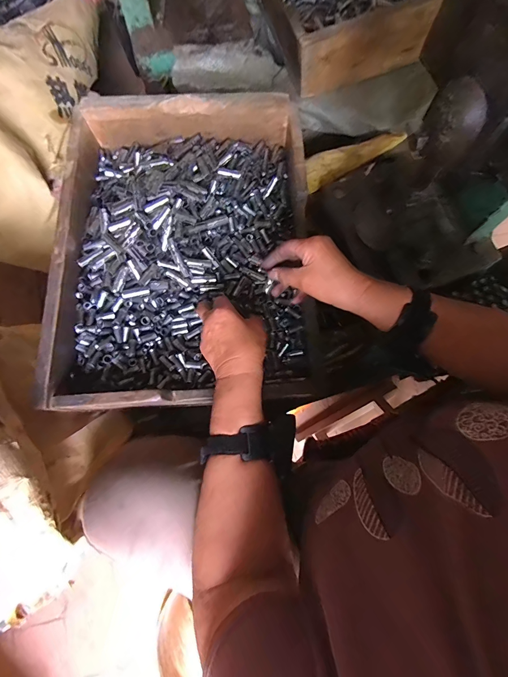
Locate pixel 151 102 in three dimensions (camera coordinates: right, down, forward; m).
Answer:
(-0.148, -0.341, 0.477)

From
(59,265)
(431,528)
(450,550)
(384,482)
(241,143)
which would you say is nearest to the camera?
(450,550)

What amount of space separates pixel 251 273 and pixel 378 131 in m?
0.40

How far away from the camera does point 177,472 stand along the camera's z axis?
0.39 meters

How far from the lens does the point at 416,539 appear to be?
0.25m

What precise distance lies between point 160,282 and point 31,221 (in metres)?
0.39

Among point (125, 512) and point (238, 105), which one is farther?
point (238, 105)

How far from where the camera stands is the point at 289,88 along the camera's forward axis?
2.021 feet

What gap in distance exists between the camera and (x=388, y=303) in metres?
0.38

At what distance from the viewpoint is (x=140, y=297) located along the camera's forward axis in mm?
482

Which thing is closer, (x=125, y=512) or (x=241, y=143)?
(x=125, y=512)

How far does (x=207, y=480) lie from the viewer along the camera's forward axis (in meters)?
0.35

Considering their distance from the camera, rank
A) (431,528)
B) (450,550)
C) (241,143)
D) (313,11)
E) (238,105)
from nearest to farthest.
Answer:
1. (450,550)
2. (431,528)
3. (238,105)
4. (241,143)
5. (313,11)

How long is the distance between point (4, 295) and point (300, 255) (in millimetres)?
933

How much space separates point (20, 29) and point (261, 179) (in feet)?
1.99

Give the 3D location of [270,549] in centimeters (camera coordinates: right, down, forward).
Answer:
(1.6, 21.1, 33.0)

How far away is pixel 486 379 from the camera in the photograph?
1.111 ft

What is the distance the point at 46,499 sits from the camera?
1.094 feet

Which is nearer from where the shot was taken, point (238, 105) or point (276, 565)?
point (276, 565)

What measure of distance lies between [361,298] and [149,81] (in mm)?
585

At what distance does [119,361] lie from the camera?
45.1 cm

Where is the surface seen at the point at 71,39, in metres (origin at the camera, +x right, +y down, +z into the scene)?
(-0.379, -0.620, 0.686)

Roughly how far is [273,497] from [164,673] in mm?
433
